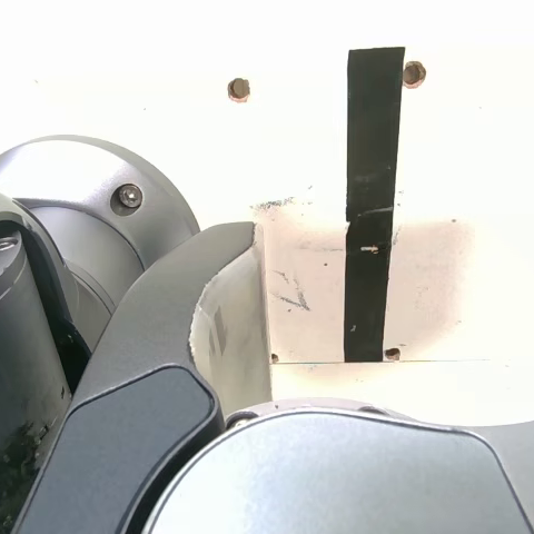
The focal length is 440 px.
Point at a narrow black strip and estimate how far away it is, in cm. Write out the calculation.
Position in the image: (374, 200)
Edges: (346, 202), (393, 205)
Apparent size = sqrt((393 - 346)**2 + (205 - 202)**2) = 47 px
Physical size ~ 2.0 cm
Distance from the camera = focal length * physical size / apparent size = 440 * 2.0 / 47 = 18.7 cm
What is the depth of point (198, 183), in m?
0.184
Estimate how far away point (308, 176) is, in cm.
18.0
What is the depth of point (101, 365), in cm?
7.5
